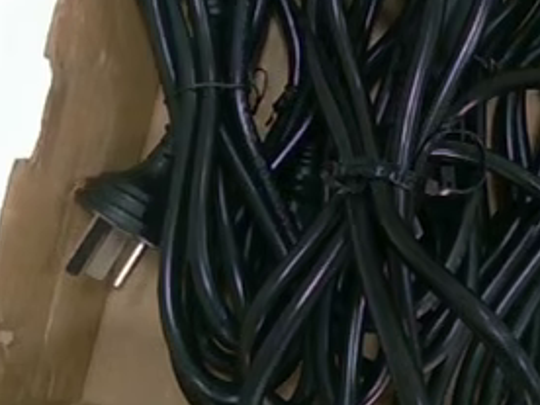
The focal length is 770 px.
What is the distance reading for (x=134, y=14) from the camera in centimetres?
27.8

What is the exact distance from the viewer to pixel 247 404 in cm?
20.8

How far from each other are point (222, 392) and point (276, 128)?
92 millimetres

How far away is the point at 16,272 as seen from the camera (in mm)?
249

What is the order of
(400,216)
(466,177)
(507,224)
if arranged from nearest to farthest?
1. (400,216)
2. (466,177)
3. (507,224)

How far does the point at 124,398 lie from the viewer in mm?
280

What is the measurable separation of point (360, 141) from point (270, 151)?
0.06 metres

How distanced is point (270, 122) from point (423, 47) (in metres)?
0.08

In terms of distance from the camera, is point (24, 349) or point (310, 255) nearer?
point (310, 255)

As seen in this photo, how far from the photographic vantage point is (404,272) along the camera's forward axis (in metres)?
0.20

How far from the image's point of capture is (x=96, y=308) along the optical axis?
0.921 ft

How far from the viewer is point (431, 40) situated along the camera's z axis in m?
0.21

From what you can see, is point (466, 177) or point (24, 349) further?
point (24, 349)

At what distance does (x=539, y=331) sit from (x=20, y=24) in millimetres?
222

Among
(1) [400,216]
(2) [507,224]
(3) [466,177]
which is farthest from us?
(2) [507,224]

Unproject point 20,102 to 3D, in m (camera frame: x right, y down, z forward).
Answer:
(-0.092, -0.037, 0.297)

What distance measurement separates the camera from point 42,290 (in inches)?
10.22

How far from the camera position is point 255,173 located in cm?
24.8

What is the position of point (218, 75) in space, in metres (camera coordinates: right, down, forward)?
(-0.016, -0.041, 0.252)

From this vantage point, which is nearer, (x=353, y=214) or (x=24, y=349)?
(x=353, y=214)

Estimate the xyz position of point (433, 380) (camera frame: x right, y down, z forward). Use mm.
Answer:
(52, 56, 239)

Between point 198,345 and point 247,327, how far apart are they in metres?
0.03

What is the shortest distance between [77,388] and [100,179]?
7.5 cm
